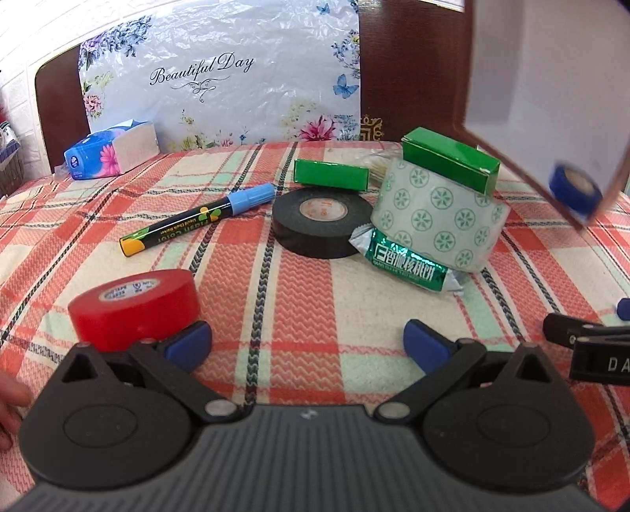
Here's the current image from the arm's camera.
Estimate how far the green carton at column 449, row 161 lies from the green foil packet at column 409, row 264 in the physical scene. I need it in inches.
2.5
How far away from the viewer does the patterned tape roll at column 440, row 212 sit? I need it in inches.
5.9
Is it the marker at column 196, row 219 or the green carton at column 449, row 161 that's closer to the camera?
green carton
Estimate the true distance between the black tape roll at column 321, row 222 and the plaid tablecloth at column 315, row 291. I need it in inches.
2.2
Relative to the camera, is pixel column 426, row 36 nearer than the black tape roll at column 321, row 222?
No
